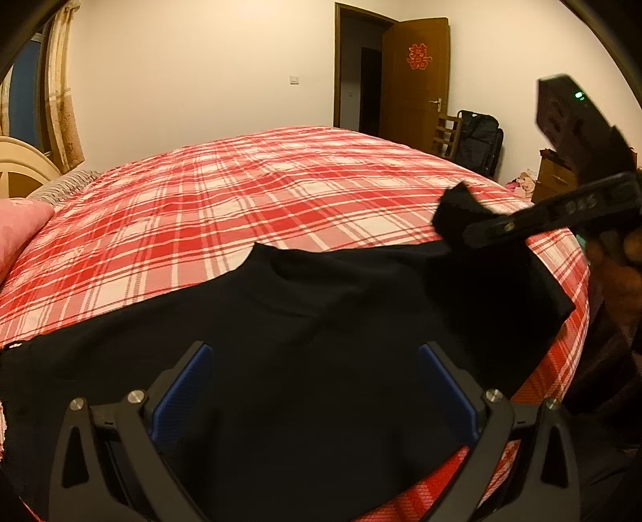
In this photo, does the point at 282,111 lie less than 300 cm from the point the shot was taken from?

Yep

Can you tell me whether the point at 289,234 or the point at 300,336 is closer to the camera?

point at 300,336

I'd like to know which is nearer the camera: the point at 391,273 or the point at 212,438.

point at 212,438

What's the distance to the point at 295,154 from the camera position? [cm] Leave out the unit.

66.0

